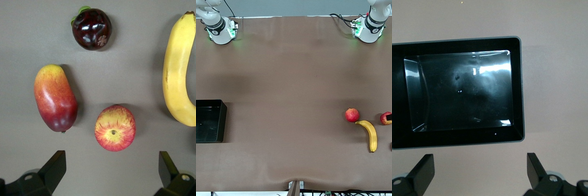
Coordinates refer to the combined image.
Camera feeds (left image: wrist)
(1) Tell me which way, left or right, the TCP should go for the red-yellow mango at column 55, row 98.
Solution: left
(2) What advance is still needed to bring the fingertips level with the banana at column 178, row 73? Answer in mm.
Solution: ~86 mm
(3) Would lining up on the banana at column 178, row 73 mean heading right? Reply YES or NO.
Solution: YES
(4) does the apple at column 115, row 127 fall within 200 mm of gripper tips
Reply YES or NO.
Solution: YES
(5) Up or down from the gripper's aim in the wrist cam: how far to the banana at column 178, row 73? Answer in mm.
Solution: 95 mm up
(6) Measured only along the gripper's pointing direction, how far away from the fingertips is the red-yellow mango at column 55, row 98? Answer in mm.
Solution: ~99 mm
(7) wrist view, how much up or down to line the jaws with the red-yellow mango at column 55, row 98? Answer in mm.
Solution: 56 mm up
